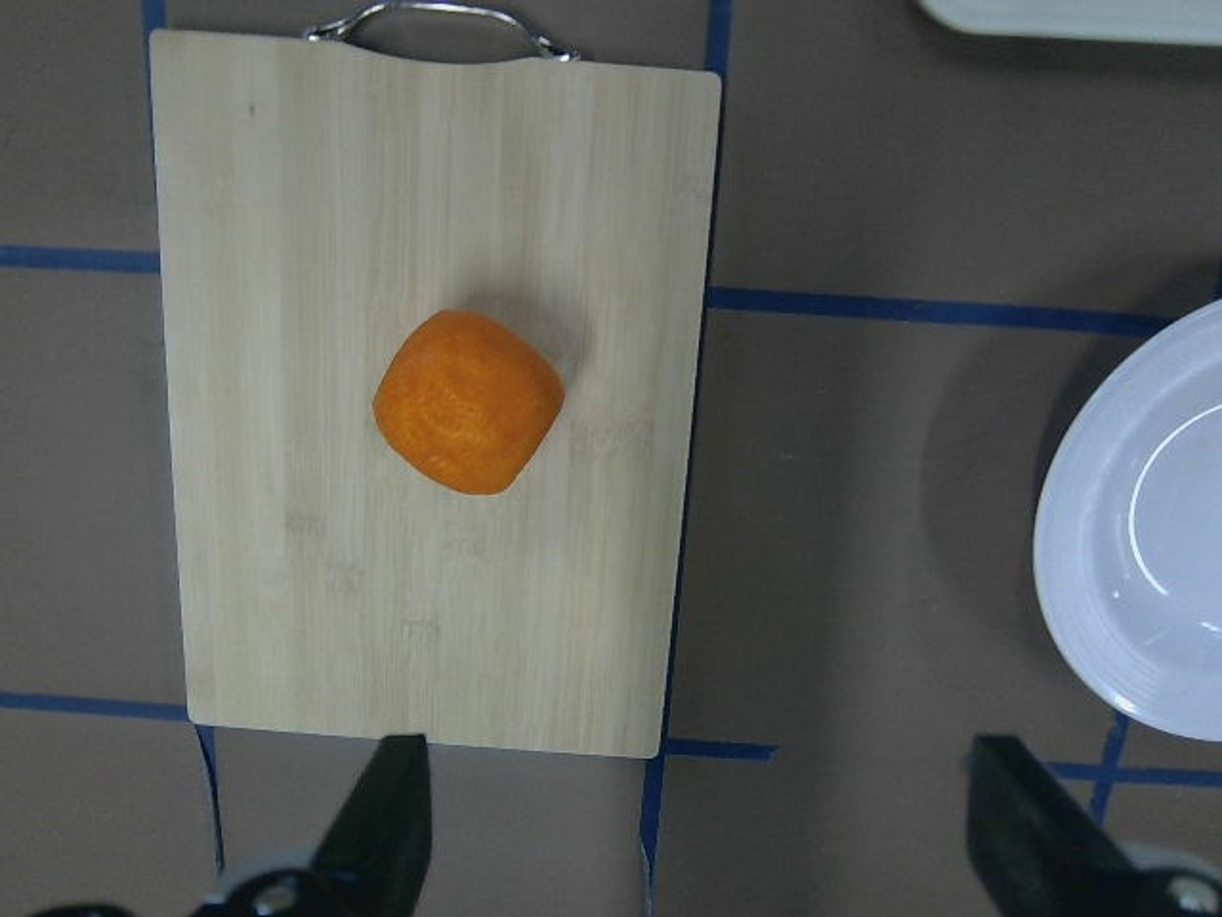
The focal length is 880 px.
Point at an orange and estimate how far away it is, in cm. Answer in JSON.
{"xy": [466, 400], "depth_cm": 31.3}
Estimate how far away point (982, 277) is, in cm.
36.5
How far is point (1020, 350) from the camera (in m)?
0.375
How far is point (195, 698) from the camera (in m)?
0.425
